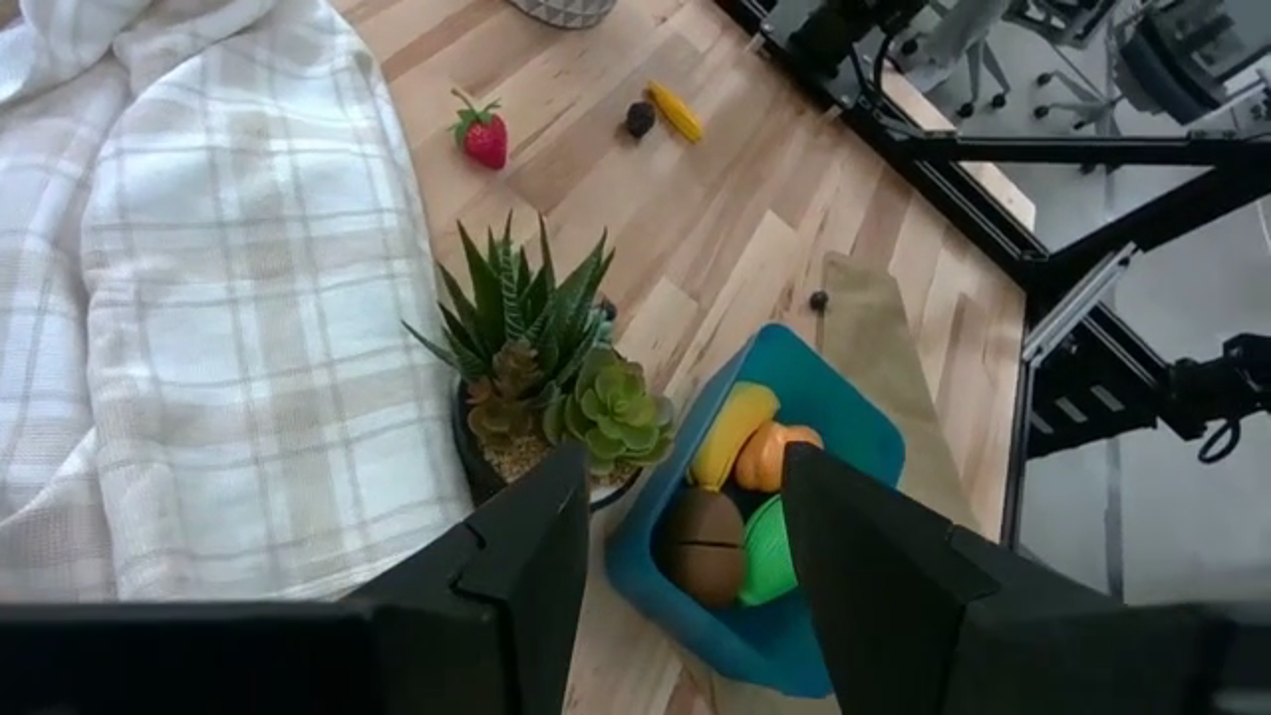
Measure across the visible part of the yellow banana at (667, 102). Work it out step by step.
Physical span ≈ 6.4 cm
Opposite edges: (648, 83), (702, 137)
Span in pixels = √((702 − 648)² + (137 − 83)²) = 76 px
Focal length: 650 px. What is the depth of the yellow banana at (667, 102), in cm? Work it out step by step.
Depth = focal length × physical span / span in pixels = 650 × 6.4 / 76 = 54.7 cm
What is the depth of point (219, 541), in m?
0.255
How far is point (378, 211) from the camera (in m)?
0.342
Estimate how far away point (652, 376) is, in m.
0.435
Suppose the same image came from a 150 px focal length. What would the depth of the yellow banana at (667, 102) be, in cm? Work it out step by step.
Depth = focal length × physical span / span in pixels = 150 × 6.4 / 76 = 12.6 cm
